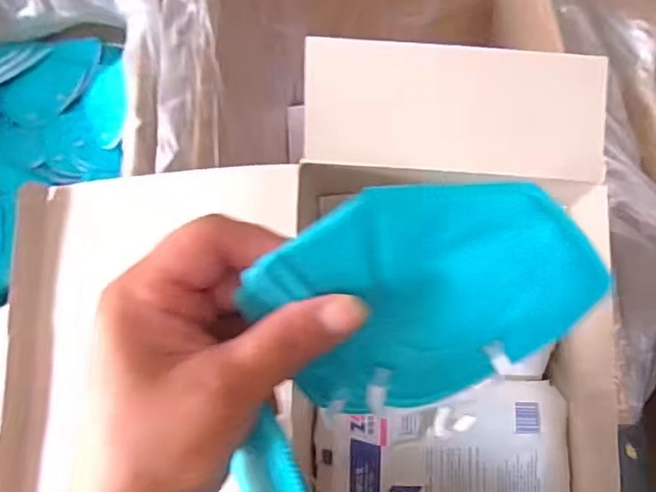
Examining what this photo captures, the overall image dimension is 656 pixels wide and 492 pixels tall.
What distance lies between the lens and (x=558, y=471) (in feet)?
1.205

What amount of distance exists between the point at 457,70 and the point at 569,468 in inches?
11.50

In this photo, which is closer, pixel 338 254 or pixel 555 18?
pixel 338 254

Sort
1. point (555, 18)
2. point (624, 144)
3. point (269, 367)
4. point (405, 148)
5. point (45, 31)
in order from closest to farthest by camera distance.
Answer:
point (269, 367) → point (405, 148) → point (624, 144) → point (555, 18) → point (45, 31)

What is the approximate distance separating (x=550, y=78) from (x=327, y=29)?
68.0 centimetres

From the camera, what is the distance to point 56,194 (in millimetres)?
422

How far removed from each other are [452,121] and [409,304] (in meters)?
0.182

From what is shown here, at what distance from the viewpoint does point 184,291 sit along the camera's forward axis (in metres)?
0.200

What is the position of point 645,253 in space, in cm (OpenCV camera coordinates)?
(29.6, 0.5, 46.8)

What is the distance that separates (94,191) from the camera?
40.9 cm

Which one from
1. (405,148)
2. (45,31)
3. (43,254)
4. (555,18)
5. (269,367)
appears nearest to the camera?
(269,367)

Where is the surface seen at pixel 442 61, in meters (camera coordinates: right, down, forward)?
(0.073, -0.112, 0.342)

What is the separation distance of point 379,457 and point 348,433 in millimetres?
29

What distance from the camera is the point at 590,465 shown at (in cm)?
32.9

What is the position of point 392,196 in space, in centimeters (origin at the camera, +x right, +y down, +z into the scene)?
(2.3, -1.7, 18.9)

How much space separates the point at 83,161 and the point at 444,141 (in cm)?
59.3

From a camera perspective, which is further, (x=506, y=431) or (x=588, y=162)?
(x=506, y=431)

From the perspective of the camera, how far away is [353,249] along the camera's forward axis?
0.647ft

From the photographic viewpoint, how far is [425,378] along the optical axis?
0.758ft

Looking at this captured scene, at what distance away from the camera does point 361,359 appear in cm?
22.5

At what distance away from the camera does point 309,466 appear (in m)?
0.403

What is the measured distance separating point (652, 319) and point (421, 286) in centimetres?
37.0

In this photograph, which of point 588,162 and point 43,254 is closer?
point 588,162
